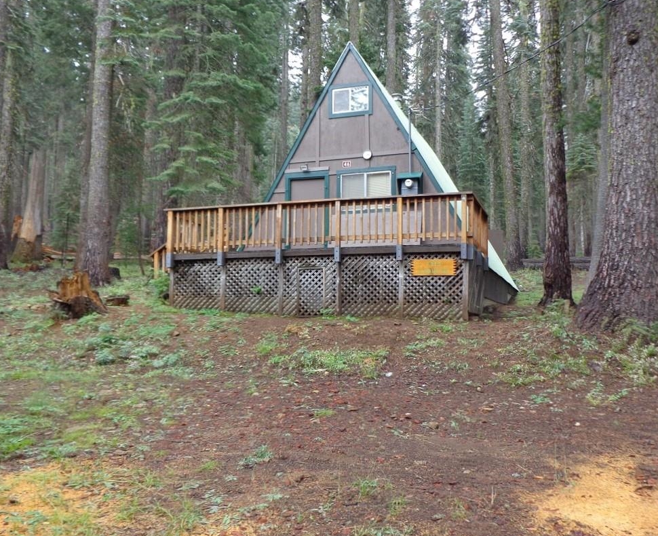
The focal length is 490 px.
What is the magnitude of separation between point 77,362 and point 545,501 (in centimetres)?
634

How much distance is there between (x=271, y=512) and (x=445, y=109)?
107 feet

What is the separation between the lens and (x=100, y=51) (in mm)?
13787

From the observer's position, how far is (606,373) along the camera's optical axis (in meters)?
6.04

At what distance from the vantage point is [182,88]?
16.4 meters

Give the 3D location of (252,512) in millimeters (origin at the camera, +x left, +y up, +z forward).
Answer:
(467, -1491, 2982)

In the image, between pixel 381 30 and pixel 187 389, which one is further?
pixel 381 30

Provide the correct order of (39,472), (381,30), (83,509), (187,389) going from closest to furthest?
(83,509)
(39,472)
(187,389)
(381,30)

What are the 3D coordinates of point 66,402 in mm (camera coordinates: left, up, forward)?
(2868, -1460, 5261)

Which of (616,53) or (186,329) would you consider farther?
(186,329)

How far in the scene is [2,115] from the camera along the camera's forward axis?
1619 centimetres

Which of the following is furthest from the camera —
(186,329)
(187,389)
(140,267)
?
(140,267)

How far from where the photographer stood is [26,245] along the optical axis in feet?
67.0

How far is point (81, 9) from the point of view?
18.3 m

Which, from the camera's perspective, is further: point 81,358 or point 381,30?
point 381,30

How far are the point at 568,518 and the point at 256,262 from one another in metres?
8.49

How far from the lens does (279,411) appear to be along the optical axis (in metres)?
5.20

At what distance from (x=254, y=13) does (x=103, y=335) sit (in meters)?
13.1

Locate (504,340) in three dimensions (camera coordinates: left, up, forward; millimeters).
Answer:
(-2666, -1098, 7490)

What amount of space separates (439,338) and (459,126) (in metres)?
32.5

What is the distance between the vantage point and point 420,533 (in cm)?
273

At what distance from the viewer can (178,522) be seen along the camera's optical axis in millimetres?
2818

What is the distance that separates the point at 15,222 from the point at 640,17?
2342 centimetres
